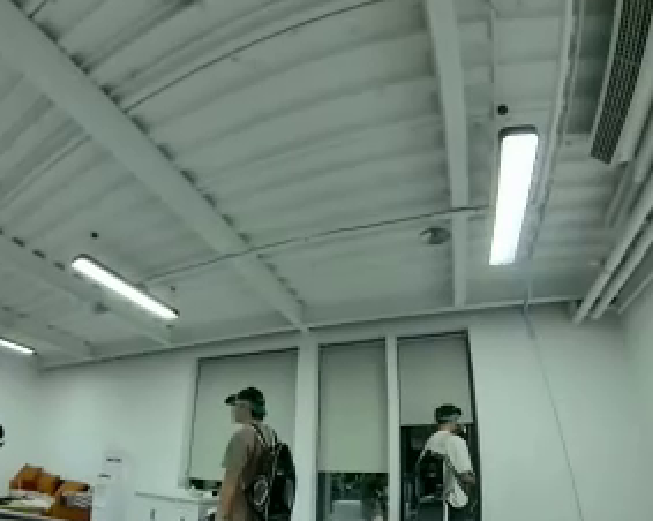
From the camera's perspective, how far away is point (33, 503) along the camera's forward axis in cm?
262.1

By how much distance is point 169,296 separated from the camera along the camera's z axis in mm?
3814

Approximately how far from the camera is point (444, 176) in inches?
96.41

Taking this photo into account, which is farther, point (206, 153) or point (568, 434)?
point (568, 434)

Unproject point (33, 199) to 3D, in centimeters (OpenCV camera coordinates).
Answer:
(-232.2, -65.0, 240.1)

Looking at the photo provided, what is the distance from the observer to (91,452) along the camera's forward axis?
414.5 cm

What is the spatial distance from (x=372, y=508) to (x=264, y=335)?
2483 millimetres

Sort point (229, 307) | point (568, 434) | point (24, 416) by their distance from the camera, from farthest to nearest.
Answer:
point (24, 416), point (229, 307), point (568, 434)

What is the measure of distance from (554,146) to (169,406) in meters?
4.91

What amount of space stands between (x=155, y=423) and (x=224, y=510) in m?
3.12

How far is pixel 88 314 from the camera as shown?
4.12 metres

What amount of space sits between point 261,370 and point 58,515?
12.113 ft

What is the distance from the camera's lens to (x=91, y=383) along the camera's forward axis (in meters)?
4.93

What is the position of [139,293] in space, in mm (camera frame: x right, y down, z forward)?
(-1734, 241, 3030)

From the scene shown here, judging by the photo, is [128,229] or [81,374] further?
[81,374]

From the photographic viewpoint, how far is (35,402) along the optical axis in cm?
482.4

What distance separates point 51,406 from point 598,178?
7.81 metres

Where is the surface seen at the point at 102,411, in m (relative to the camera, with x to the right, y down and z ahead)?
(-3.580, 2.216, 4.539)

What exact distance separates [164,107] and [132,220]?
3.765 ft

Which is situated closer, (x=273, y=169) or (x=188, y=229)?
(x=273, y=169)

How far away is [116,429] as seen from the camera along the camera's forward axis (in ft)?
13.96

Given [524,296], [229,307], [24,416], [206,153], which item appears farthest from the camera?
[24,416]

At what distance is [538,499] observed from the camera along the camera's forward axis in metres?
2.42
